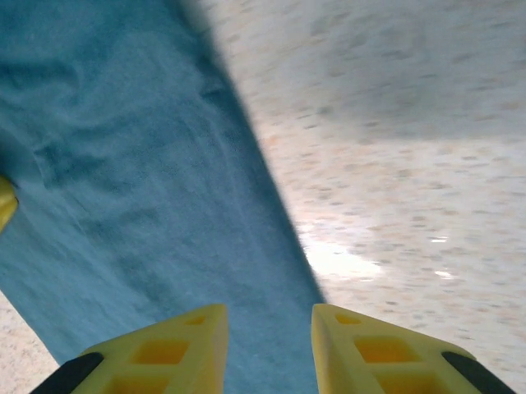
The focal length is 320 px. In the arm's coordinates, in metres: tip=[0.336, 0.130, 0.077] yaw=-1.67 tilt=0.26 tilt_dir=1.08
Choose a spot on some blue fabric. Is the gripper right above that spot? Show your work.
Blue fabric: at (150, 217)
Where the gripper would land: (302, 223)
Error right in the image ~ -0.083 m
Error up in the image ~ -0.005 m
Image right, in the arm's axes = (cos(yaw), sin(yaw)) = (cos(-1.67), sin(-1.67)) = (-0.099, -0.995)
Image up, in the arm's axes = (-sin(yaw), cos(yaw)) = (0.995, -0.099)
Move = error right * image right + error up * image up = -0.083 * (-0.099, -0.995) + (-0.005) * (0.995, -0.099) = (0.003, 0.083) m
Goal = tip + move = (0.336, 0.130) + (0.003, 0.083) = (0.339, 0.213) m
Length of the move = sqrt(0.003**2 + 0.083**2) = 0.083 m
Lined up (within 0.02 m)? 0.083 >= 0.02, so no
